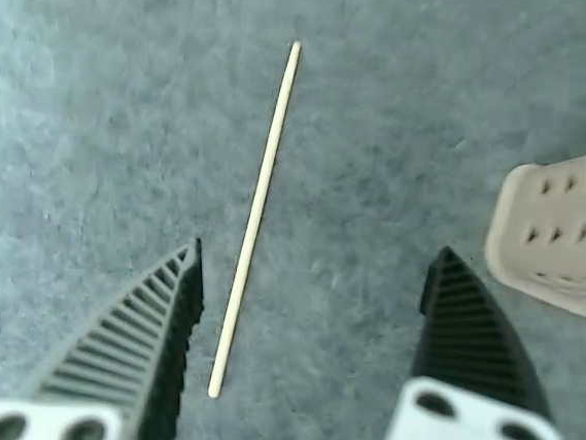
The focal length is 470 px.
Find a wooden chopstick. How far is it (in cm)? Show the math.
Pixel: (253, 220)
Opposite edges: (212, 397), (297, 41)
Apparent size = √((297 − 212)² + (397 − 41)²) = 366 px
Real size ≈ 18.3 cm
Depth = focal length × real size / apparent size = 470 × 18.3 / 366 = 23.5 cm
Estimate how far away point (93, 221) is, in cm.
22.6
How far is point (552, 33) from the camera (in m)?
0.257
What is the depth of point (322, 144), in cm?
24.0
